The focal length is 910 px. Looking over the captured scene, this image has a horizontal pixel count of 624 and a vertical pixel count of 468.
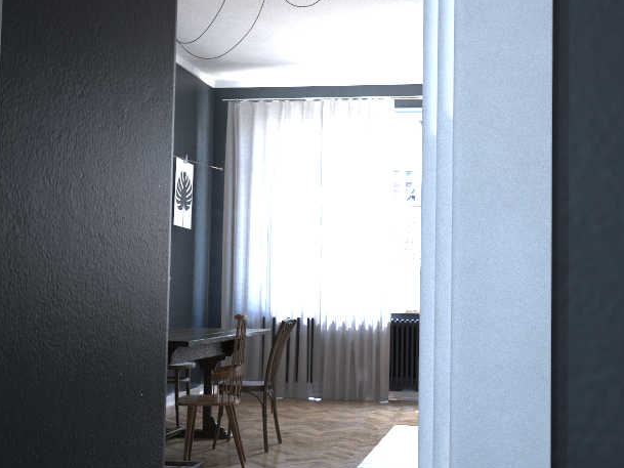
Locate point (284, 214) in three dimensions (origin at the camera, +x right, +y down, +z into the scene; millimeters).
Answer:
(-254, -181, 8494)

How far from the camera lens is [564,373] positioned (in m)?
0.69

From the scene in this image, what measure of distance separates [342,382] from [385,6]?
3522mm

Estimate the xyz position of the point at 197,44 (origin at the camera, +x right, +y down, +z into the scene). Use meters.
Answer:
(-0.94, -1.56, 7.55)

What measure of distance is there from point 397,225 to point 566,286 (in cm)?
799

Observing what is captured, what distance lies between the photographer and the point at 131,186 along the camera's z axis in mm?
2702

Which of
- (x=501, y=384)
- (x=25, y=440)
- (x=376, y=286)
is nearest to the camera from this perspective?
(x=501, y=384)

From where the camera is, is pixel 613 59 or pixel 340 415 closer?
pixel 613 59

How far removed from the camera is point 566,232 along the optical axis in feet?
2.28

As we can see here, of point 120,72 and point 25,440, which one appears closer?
point 25,440

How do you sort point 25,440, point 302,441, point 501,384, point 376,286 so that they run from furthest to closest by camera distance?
point 376,286 > point 302,441 > point 25,440 > point 501,384

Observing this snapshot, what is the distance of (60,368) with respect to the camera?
2.30 m

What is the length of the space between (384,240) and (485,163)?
758cm

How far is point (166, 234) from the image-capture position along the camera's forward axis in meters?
2.97

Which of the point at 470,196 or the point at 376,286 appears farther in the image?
the point at 376,286

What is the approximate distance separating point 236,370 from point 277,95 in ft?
13.9

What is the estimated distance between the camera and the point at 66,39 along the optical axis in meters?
2.32

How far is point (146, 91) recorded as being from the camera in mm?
2802

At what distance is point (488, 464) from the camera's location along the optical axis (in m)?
0.67

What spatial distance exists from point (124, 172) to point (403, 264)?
20.2ft

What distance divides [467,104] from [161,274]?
233cm

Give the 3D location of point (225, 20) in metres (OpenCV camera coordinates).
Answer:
(-0.64, -1.59, 6.87)

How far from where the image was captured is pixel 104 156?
2.52 meters
